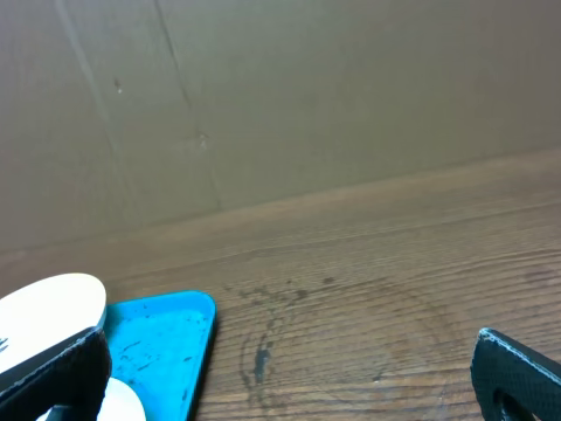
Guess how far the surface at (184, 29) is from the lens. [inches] 20.9 in
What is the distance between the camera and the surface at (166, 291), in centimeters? 46.8 cm
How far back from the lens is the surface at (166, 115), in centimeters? 58.6 cm
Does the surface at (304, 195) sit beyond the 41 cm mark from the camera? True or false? True
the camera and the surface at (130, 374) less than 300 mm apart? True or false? False
